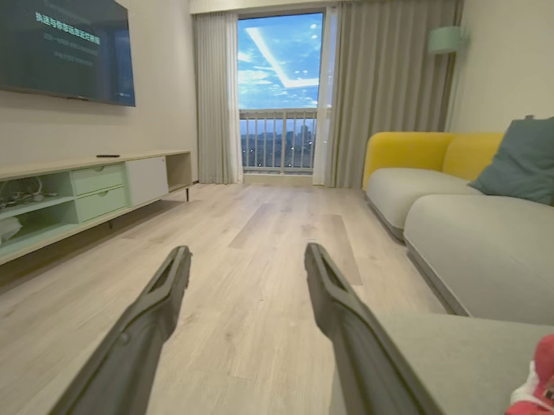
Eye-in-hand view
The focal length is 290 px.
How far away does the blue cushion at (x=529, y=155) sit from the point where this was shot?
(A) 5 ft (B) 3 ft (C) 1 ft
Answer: (A) 5 ft
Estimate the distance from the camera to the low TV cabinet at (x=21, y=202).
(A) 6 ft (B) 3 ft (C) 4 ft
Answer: (C) 4 ft
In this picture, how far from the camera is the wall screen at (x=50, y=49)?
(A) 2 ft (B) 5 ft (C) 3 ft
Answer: (B) 5 ft
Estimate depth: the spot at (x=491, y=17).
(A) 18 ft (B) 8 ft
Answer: (B) 8 ft
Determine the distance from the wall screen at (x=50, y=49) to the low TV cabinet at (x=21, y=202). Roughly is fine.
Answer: 3 ft
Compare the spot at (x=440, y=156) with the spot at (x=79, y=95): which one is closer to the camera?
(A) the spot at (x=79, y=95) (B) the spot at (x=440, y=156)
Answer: (A) the spot at (x=79, y=95)
